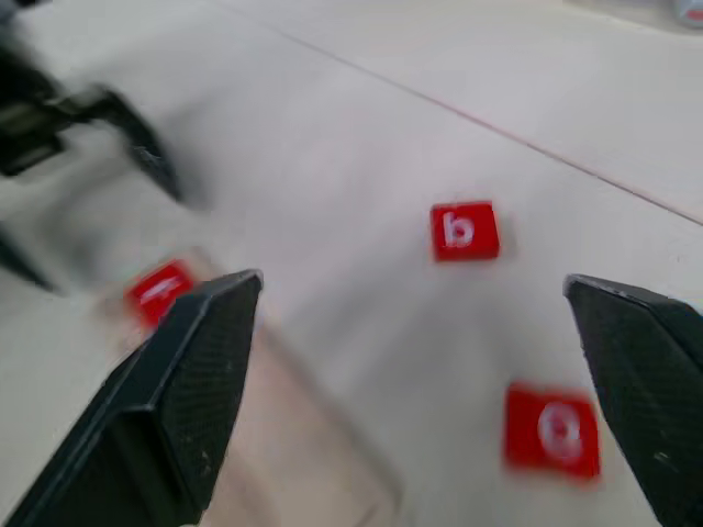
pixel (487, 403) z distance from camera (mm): 154
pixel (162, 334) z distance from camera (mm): 69
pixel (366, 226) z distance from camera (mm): 214
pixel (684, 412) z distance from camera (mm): 65
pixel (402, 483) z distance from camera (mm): 146
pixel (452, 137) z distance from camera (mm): 243
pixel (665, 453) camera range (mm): 69
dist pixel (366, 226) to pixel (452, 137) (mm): 78
